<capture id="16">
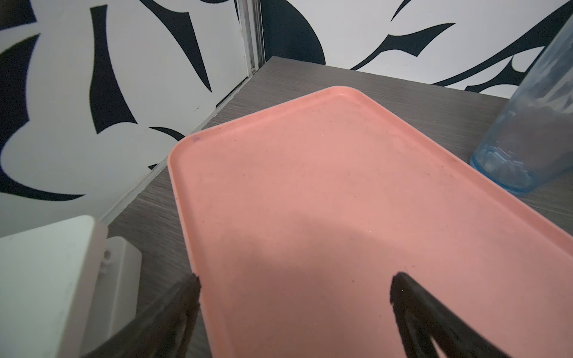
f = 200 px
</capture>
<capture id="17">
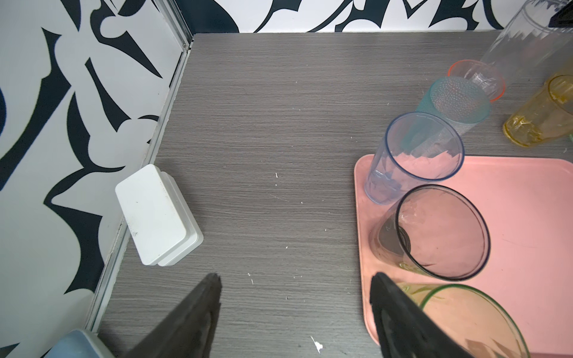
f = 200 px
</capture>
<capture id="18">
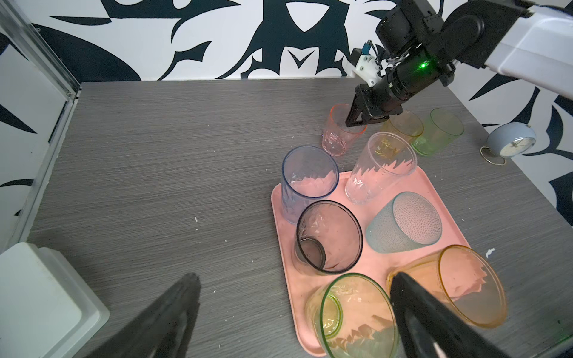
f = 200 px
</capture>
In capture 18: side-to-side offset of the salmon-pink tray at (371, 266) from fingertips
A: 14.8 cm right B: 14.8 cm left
A: 14.8 cm right
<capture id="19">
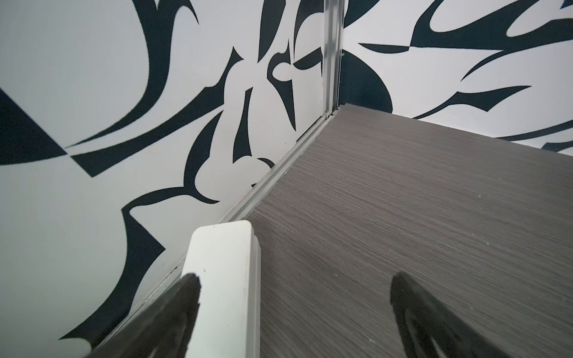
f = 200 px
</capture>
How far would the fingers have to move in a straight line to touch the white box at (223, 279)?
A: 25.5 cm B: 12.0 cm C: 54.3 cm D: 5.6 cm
B: 12.0 cm
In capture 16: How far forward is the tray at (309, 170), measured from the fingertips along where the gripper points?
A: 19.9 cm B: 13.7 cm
B: 13.7 cm
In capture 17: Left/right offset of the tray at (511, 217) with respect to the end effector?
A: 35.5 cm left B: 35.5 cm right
B: 35.5 cm right
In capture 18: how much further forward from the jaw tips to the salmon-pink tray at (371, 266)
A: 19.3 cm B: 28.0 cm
A: 19.3 cm
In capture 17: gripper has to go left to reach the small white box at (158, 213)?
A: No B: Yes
B: Yes
